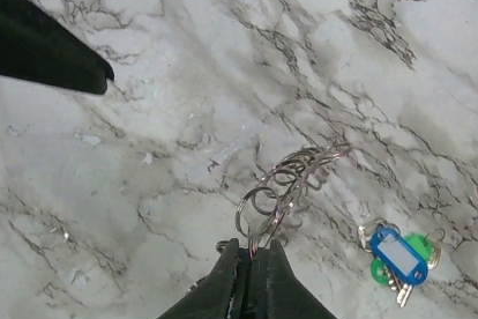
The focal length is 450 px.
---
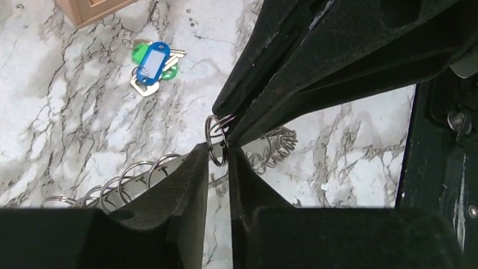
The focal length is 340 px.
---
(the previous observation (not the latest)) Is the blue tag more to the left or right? right
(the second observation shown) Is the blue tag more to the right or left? left
